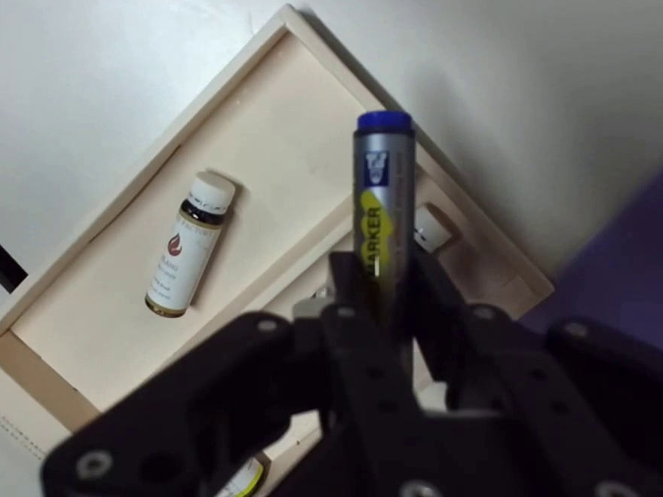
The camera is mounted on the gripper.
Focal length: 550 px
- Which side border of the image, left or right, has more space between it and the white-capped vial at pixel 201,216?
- right
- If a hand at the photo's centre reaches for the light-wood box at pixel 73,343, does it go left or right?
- left
